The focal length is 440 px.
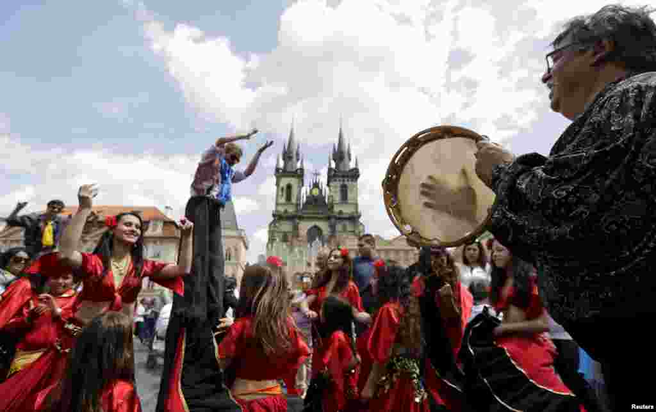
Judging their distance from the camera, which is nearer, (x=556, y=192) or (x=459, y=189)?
(x=556, y=192)

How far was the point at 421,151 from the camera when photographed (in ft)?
8.30

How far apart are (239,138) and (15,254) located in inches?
173

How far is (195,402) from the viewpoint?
299cm

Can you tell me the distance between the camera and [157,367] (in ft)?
33.6

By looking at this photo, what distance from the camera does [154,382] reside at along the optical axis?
778 cm

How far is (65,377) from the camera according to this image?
2.37m

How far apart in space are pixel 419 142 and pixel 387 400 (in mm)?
2384

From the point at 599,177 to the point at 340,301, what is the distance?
3681mm

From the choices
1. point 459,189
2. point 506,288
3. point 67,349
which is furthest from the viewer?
point 506,288

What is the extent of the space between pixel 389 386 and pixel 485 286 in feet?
8.91

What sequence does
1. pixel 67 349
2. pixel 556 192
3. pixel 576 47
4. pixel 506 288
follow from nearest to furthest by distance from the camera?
pixel 556 192 → pixel 576 47 → pixel 67 349 → pixel 506 288

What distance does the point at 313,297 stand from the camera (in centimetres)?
559

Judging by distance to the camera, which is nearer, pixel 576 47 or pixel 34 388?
pixel 576 47

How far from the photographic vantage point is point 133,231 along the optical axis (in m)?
3.37

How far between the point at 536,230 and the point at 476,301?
490 cm

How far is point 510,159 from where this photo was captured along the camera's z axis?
1.61 metres

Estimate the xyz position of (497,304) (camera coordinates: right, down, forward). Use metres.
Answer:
(1.52, 0.88, 3.96)

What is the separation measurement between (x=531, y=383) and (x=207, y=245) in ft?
8.22

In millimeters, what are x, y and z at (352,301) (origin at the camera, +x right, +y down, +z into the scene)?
(289, 1146, 5316)

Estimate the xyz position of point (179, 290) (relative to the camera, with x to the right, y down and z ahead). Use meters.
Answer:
(-1.08, 0.61, 3.21)

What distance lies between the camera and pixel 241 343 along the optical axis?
3127 millimetres

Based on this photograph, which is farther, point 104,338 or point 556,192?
point 104,338
